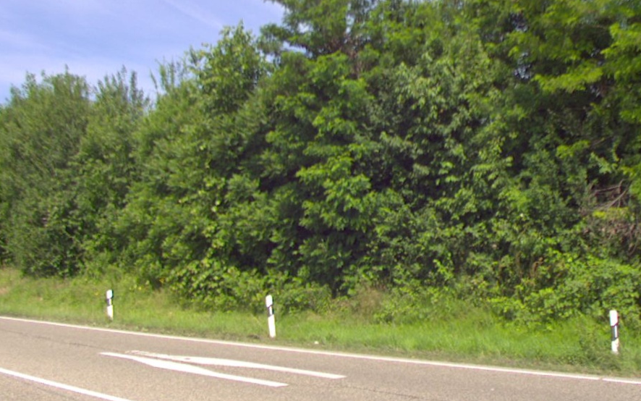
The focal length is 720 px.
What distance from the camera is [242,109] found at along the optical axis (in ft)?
74.3

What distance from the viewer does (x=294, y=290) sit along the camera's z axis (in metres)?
19.7

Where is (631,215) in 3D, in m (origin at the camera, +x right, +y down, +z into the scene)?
(6.26, 0.30, 14.51)

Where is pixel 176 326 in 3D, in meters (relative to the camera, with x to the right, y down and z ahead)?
(-3.82, 3.25, 18.95)

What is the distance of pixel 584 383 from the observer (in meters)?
10.2

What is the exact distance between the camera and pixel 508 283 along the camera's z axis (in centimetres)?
1633

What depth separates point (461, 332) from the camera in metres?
15.0

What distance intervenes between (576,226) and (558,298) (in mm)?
1693

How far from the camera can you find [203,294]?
882 inches

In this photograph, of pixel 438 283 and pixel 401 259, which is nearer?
pixel 438 283

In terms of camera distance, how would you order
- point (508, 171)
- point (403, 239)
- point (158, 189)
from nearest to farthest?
point (508, 171) → point (403, 239) → point (158, 189)

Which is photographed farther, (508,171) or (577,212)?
(508,171)

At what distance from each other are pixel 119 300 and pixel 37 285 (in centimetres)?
798

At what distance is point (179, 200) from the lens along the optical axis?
80.0ft

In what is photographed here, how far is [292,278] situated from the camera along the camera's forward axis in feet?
68.3

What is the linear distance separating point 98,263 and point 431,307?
16807mm

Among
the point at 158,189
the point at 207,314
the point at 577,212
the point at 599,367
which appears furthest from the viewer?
the point at 158,189

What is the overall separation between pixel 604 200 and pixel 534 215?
1.49 meters

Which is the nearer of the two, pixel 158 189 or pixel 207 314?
pixel 207 314

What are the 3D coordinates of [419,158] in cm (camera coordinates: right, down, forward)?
(239, -98, 1762)

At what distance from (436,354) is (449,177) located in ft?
16.5

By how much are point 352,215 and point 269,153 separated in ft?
11.6

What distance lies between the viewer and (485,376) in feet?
35.0
